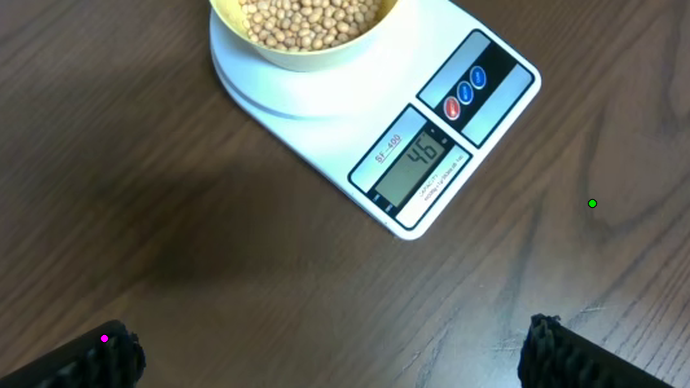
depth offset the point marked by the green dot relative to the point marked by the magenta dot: 202 millimetres
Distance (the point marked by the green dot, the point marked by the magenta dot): 298 millimetres
